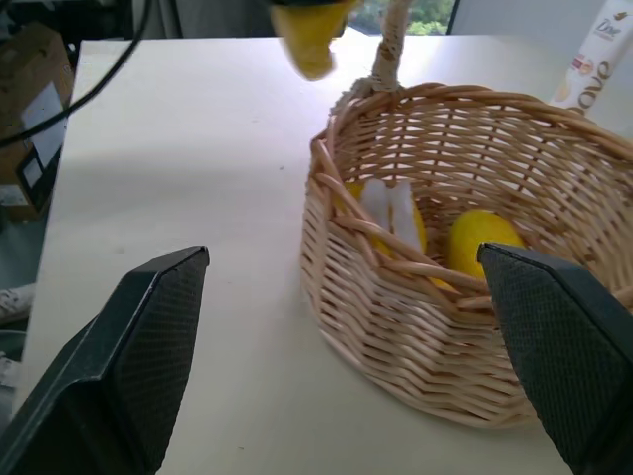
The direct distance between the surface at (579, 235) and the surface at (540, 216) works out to 3.1 cm.
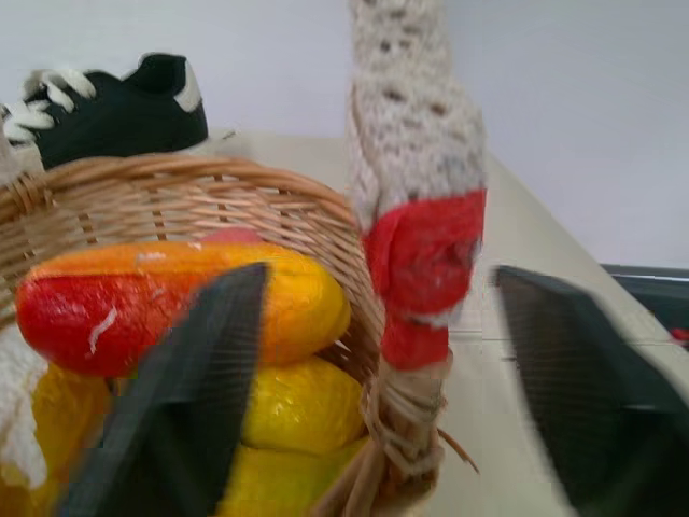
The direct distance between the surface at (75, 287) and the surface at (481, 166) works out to 13.9 cm.
